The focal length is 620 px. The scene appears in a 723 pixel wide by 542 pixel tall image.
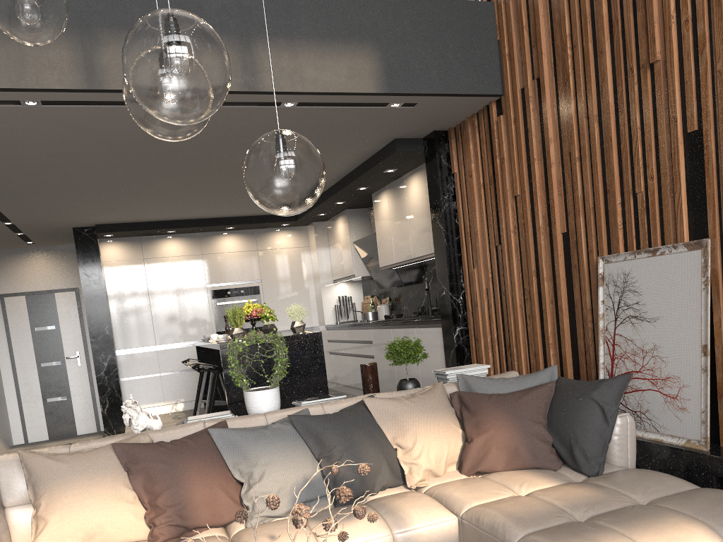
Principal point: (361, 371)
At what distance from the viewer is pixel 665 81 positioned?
2996 millimetres

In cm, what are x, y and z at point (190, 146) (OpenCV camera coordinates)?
(-127, -167, 459)

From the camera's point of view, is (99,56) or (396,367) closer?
(99,56)

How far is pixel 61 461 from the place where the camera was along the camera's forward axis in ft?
9.20

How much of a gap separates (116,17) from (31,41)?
2.17 m

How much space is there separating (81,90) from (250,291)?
507 cm

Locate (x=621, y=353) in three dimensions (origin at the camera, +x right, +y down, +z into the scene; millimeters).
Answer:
(1439, -102, 3419)

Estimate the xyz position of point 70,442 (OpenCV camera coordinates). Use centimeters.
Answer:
(-385, 93, 818)

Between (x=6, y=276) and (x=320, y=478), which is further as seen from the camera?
(x=6, y=276)

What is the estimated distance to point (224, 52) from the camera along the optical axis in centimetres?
138

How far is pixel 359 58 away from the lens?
3.84 meters

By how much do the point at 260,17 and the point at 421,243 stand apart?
8.64 ft

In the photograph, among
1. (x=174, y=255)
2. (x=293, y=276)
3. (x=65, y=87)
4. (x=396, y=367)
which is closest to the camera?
(x=65, y=87)

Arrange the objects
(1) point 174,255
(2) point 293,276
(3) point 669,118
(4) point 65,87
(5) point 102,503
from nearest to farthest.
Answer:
(5) point 102,503, (3) point 669,118, (4) point 65,87, (1) point 174,255, (2) point 293,276

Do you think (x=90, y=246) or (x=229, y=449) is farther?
(x=90, y=246)

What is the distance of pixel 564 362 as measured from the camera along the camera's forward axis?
13.0 feet

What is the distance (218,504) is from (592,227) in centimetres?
258

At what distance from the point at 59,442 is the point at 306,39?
6581mm

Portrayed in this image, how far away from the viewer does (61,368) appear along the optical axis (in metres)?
8.59

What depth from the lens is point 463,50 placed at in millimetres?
4081

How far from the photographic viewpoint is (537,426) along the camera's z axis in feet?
10.6

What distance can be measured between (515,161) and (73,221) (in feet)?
16.8

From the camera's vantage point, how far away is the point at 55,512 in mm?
2674
